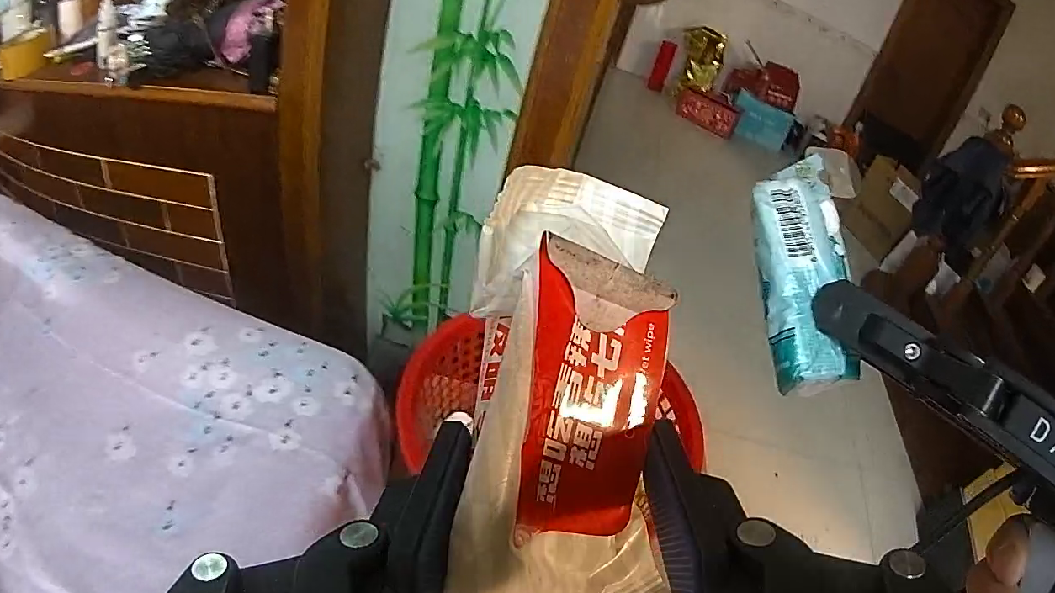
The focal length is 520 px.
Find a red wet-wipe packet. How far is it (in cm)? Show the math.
Pixel: (596, 377)
Opposite edges: (583, 533), (608, 260)
Apparent size = √((608 − 583)² + (533 − 260)²) = 274 px
Actual size ≈ 6.1 cm
Distance from the camera = focal length × actual size / apparent size = 520 × 6.1 / 274 = 11.6 cm
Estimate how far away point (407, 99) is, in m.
0.578
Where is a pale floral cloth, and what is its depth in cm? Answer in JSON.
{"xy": [142, 468], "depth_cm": 24.4}
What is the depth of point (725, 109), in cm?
322.1
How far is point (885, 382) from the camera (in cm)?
182.7
